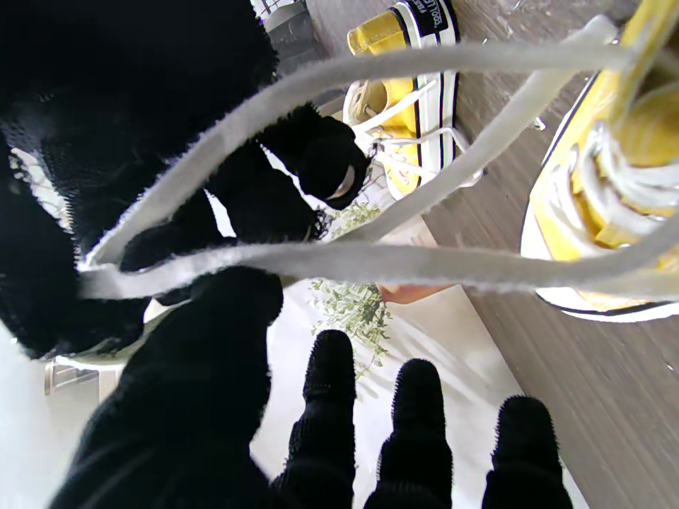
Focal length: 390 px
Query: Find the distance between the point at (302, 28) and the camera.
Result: 29.6 in.
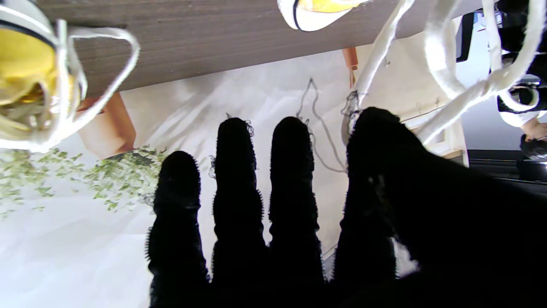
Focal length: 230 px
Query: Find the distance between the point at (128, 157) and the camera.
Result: 17.3 in.
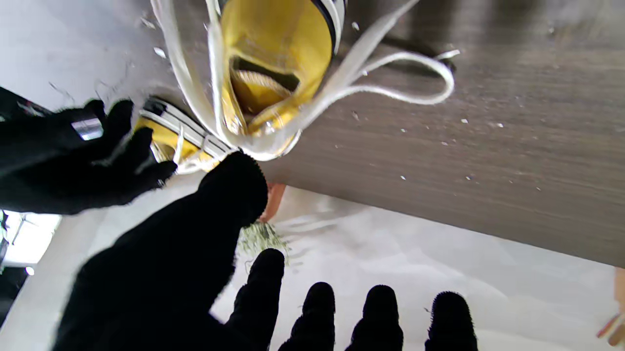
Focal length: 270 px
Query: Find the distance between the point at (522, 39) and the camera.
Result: 5.1 in.
